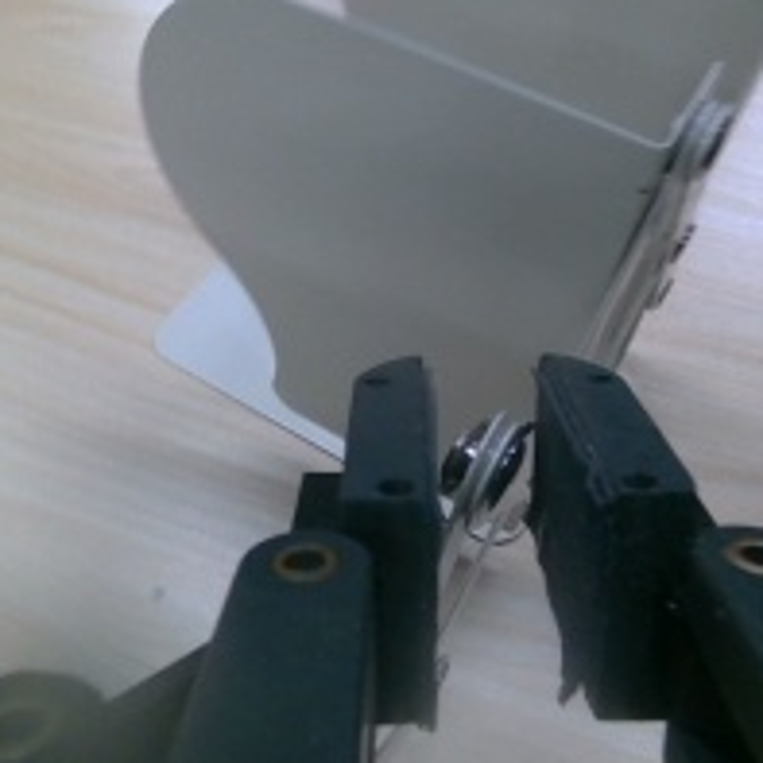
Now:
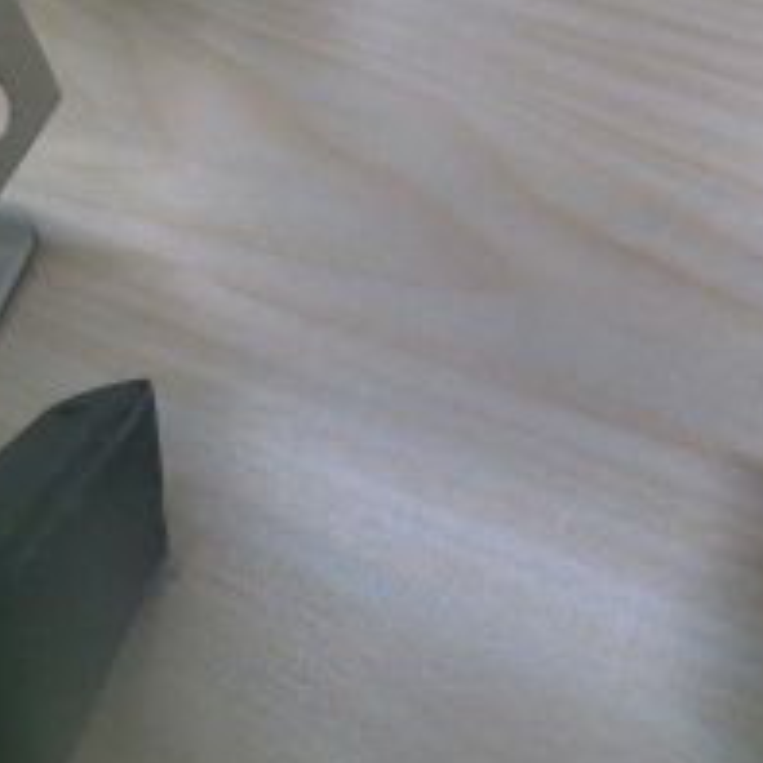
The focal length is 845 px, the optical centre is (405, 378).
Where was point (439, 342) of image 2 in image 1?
out of view
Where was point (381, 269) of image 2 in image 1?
out of view
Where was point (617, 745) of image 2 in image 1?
out of view
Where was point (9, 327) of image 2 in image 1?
out of view
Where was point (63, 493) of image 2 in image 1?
on the gripper
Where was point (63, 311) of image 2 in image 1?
out of view
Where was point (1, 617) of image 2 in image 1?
on the gripper
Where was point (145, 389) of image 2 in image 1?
out of view
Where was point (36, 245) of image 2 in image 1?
out of view
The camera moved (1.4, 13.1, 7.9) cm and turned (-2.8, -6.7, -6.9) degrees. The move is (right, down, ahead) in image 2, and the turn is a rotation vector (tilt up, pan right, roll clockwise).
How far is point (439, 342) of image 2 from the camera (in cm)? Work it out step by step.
Same point in image 1: out of view, so can't triangulate
Depth by eye: about 11.7 cm
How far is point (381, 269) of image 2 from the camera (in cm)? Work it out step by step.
Same point in image 1: out of view, so can't triangulate
Depth by eye: about 12.4 cm
